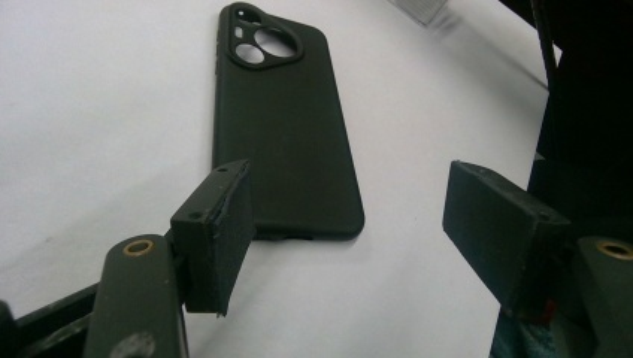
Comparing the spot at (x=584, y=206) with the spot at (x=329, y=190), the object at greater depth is the spot at (x=584, y=206).
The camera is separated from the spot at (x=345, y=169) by 0.18 m.
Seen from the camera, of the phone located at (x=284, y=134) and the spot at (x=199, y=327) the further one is the phone located at (x=284, y=134).
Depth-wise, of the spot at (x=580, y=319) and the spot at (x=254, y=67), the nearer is the spot at (x=580, y=319).
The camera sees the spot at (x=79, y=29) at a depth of 0.17 m.
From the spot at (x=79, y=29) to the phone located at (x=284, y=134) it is 0.12 m.
